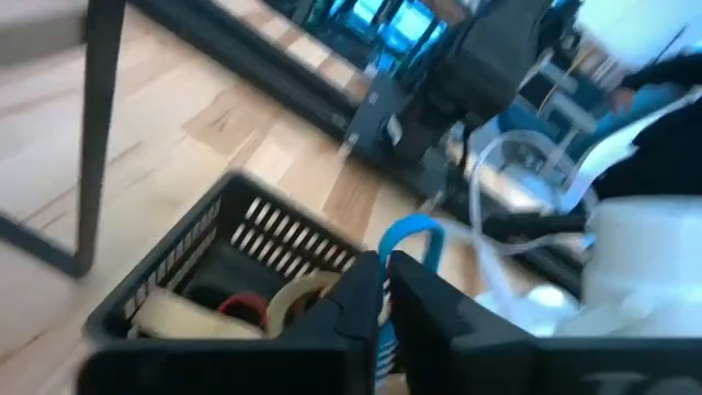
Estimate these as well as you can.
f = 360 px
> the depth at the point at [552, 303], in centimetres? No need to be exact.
About 34cm.
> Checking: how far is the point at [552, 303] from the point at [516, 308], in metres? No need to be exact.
Close to 0.06m.
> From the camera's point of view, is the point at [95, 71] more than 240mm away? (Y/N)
N
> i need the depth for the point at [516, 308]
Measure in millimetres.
The camera is 310mm from the point at [516, 308].
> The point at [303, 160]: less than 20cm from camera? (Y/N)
N
